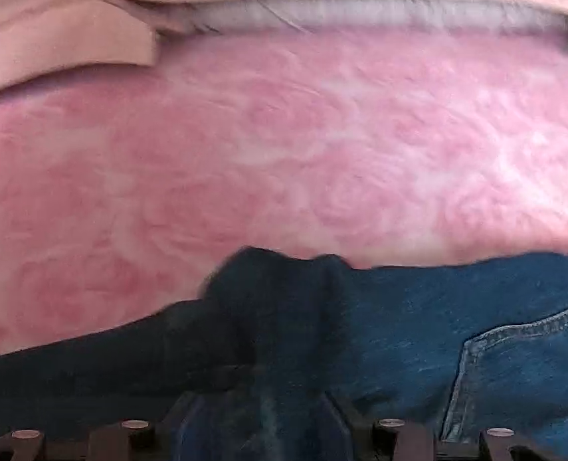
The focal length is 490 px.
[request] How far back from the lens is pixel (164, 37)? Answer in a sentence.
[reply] It's about 56.9 cm away.
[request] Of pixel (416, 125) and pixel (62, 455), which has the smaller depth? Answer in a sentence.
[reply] Pretty sure it's pixel (62, 455).
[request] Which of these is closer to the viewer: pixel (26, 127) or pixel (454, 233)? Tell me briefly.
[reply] pixel (454, 233)
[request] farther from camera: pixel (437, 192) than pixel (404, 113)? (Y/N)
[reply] N
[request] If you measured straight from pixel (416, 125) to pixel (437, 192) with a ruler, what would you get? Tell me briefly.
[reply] 9.2 cm or so.
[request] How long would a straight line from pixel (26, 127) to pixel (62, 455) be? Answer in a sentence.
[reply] It comes to 45.1 cm.
